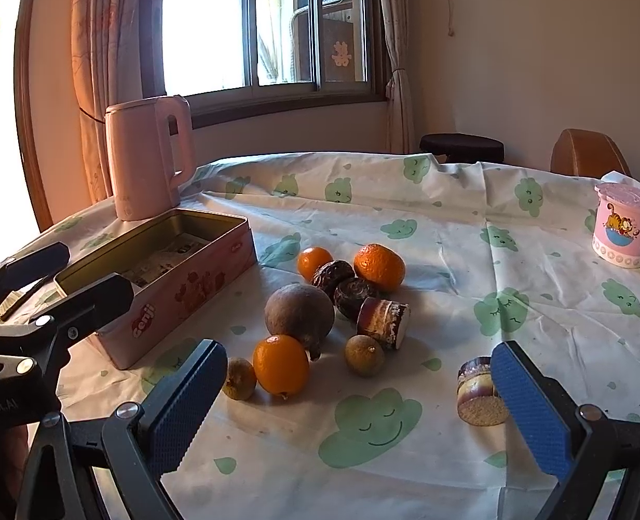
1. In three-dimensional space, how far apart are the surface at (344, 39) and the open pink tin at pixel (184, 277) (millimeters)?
~2303 mm.
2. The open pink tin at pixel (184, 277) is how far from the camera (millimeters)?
~265 mm.
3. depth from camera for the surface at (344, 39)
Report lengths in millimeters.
~1899 mm.
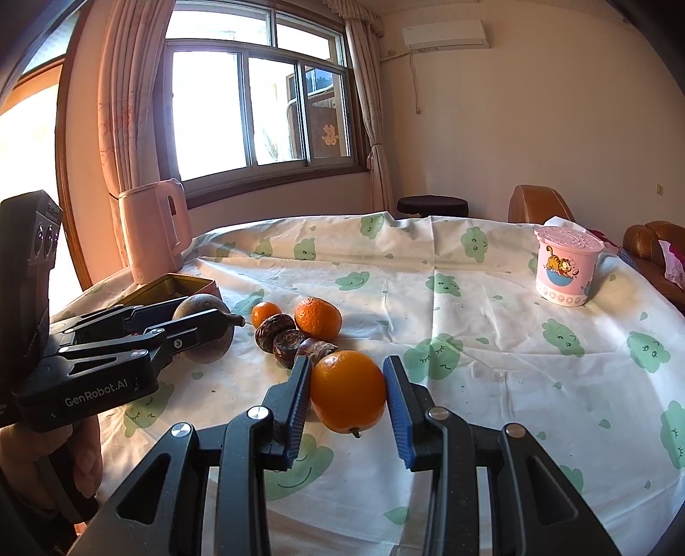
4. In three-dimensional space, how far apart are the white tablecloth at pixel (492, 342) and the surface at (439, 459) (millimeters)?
~197 mm.
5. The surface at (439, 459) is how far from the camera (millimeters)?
~60 mm.
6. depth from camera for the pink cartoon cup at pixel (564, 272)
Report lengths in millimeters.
~237 mm.
